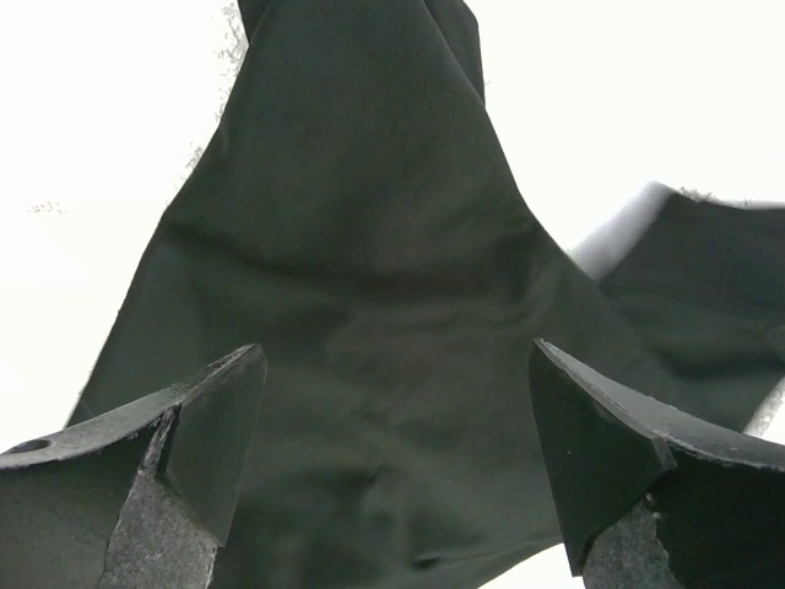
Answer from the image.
Distance from the claw tips to the black cloth at (x=350, y=230) is estimated at 8.7 cm.
